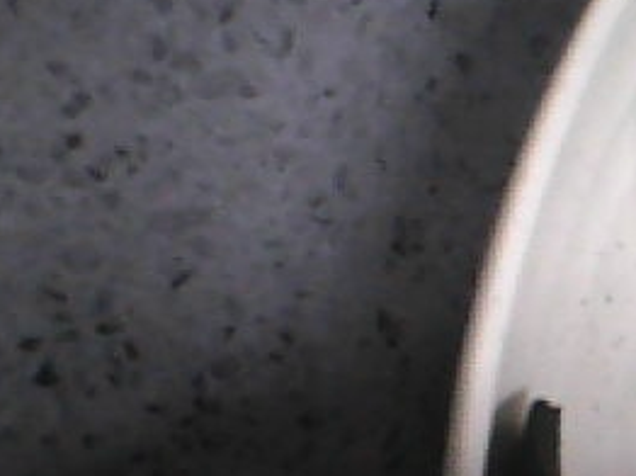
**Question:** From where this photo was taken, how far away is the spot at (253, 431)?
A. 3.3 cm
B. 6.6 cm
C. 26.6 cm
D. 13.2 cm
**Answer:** D

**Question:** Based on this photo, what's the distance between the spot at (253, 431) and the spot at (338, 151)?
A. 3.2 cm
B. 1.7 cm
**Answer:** A

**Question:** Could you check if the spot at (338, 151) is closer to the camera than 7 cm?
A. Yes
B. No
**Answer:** B

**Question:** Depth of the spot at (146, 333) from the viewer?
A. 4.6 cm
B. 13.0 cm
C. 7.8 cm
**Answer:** B

